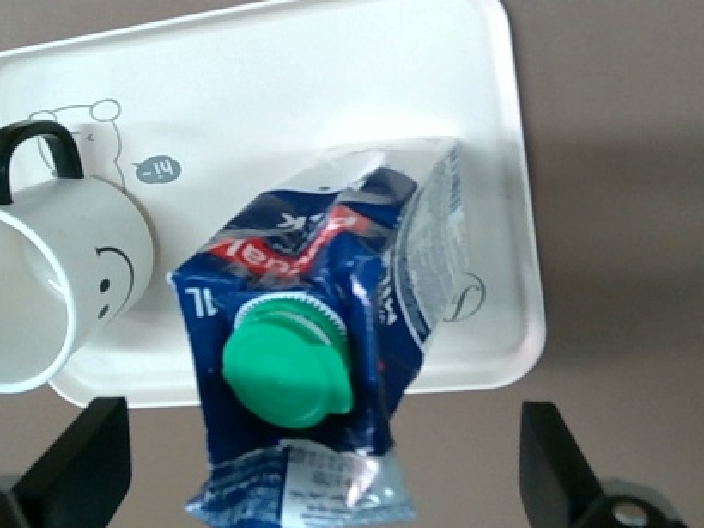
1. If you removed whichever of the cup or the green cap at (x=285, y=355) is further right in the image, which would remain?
the cup
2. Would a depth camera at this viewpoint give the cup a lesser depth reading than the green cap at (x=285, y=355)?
no
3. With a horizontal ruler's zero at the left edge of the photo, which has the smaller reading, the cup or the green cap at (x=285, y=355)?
the cup
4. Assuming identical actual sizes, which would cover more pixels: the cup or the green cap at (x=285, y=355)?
the green cap
